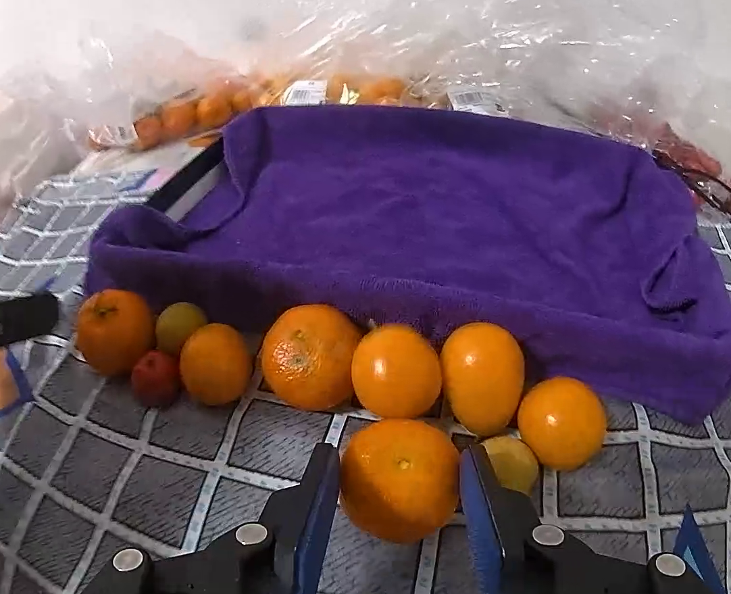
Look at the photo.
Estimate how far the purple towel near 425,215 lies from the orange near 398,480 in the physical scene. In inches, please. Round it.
7 inches
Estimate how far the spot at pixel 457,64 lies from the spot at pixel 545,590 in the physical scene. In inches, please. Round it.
14 inches
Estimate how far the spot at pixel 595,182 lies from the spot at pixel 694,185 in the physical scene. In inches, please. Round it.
4 inches
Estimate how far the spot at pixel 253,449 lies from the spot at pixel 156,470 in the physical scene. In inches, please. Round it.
2 inches
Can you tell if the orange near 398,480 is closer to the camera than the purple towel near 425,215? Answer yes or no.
Yes
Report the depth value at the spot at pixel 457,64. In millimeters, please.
314 millimeters
